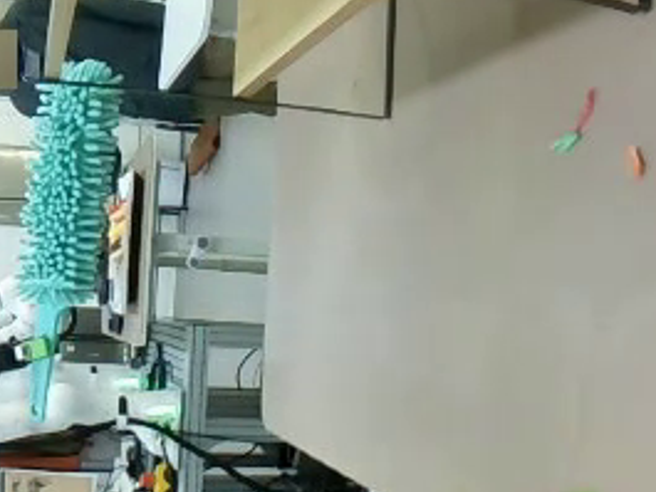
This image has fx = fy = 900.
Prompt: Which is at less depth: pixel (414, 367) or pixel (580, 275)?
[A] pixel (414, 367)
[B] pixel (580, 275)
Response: [B]

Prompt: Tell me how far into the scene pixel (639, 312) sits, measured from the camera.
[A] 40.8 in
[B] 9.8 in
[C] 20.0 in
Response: [C]

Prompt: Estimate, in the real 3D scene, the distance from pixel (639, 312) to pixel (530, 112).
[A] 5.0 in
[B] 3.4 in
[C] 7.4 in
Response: [C]

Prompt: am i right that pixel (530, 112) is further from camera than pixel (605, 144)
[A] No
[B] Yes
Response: [B]

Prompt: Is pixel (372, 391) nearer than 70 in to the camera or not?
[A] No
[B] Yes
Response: [B]

